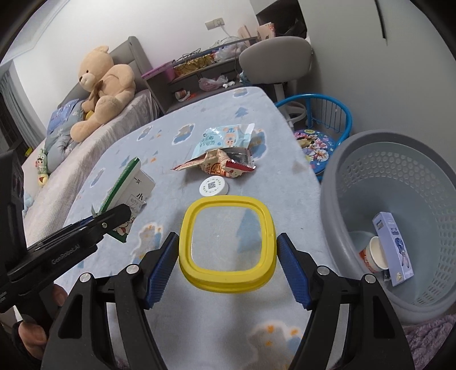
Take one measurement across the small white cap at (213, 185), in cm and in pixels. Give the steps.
Physical size: about 3.9 cm
Endpoints: (199, 187), (227, 184)
Size in pixels = sqrt((227 - 199)^2 + (187 - 184)^2) = 28 px
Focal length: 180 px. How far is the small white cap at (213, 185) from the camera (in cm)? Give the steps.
Distance from the camera = focal length * physical size / size in pixels = 180 * 3.9 / 28 = 25.1 cm
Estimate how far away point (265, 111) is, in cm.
34.6
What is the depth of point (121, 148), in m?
0.536
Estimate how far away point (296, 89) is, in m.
1.050
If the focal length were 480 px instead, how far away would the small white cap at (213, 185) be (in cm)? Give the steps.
Distance from the camera = focal length * physical size / size in pixels = 480 * 3.9 / 28 = 66.9 cm
